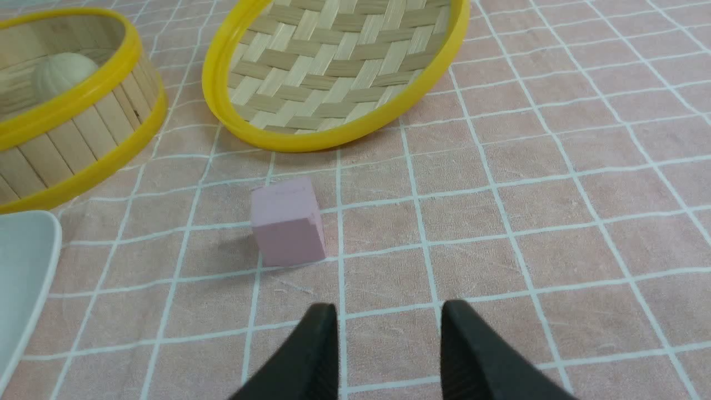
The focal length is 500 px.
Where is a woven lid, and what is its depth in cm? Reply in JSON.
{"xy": [333, 67], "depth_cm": 41.2}
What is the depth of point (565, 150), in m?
0.324
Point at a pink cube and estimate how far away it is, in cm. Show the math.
Location: (286, 221)
Edge pixels: (278, 182), (294, 265)
Apparent span = √((294 - 278)² + (265 - 182)²) = 85 px
Actual span ≈ 4.8 cm
Distance = focal length × actual span / apparent span = 500 × 4.8 / 85 = 28.2 cm
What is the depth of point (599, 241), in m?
0.268
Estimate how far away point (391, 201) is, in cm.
31.3
